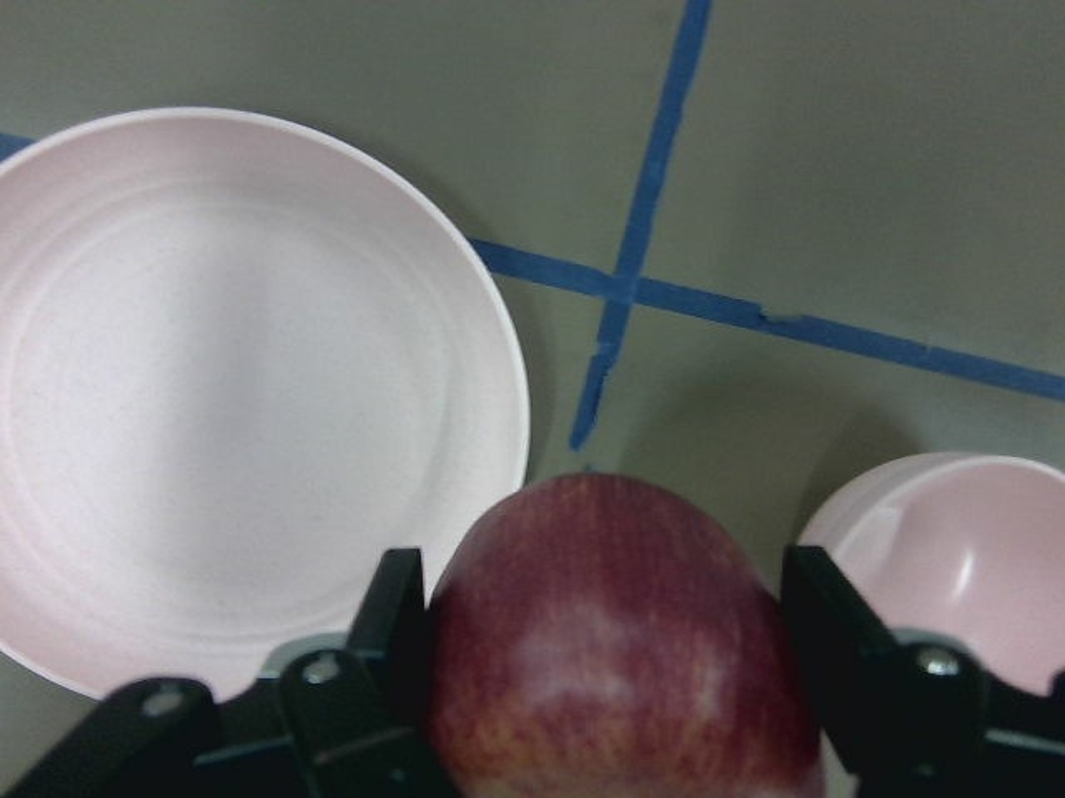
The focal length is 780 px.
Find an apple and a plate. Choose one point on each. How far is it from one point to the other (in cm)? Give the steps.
Apple: pixel (611, 655), depth ≈ 12.1 cm
Plate: pixel (263, 389), depth ≈ 26.8 cm
Gap in the image plane ≈ 11.6 cm
Depth gap = 26.8 - 12.1 = 14.7 cm
Straight-line distance = √(gap in the image plane² + depth gap²) = √(11.6² + 14.7²) = 18.7 cm
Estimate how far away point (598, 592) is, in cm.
13.0
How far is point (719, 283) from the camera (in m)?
0.289
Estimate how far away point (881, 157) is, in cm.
28.8
